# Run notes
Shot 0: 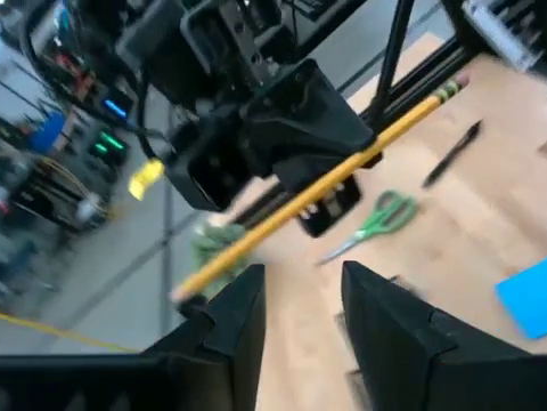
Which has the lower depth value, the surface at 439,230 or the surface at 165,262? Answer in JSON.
{"result": "surface at 439,230"}

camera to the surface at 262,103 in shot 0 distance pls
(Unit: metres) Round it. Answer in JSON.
{"result_m": 0.2}

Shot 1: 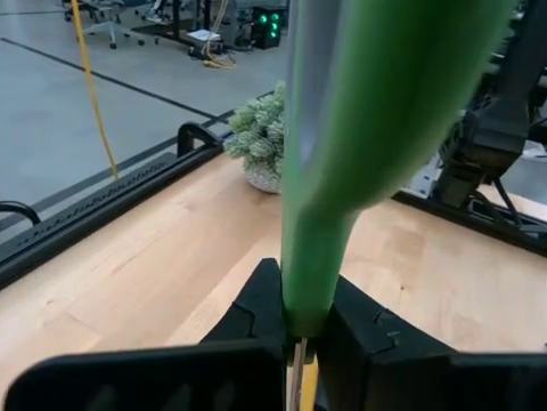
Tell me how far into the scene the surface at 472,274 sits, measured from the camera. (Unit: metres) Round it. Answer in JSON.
{"result_m": 0.5}

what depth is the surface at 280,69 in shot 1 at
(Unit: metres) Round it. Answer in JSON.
{"result_m": 4.1}

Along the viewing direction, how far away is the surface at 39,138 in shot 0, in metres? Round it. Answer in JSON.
{"result_m": 4.5}

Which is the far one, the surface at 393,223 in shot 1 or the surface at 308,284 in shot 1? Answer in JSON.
{"result": "surface at 393,223 in shot 1"}

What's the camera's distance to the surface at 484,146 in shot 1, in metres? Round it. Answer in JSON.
{"result_m": 0.5}

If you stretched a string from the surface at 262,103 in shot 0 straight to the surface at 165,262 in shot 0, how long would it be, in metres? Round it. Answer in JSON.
{"result_m": 2.8}

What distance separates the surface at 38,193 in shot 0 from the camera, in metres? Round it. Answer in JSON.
{"result_m": 4.3}

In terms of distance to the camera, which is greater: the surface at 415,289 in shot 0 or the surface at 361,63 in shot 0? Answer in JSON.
{"result": "surface at 361,63 in shot 0"}

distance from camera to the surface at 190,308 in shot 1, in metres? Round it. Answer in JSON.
{"result_m": 0.4}

